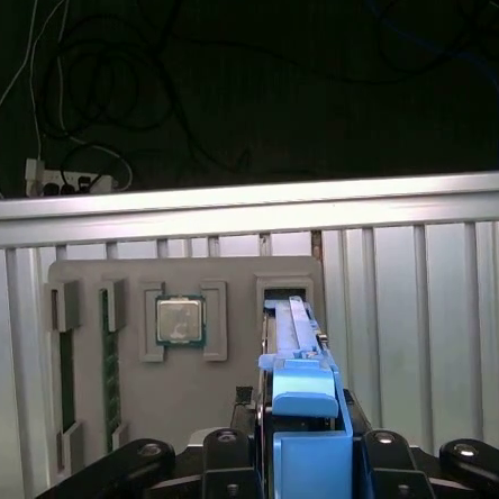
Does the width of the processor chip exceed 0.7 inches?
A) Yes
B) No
A)
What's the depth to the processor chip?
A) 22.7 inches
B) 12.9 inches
B)
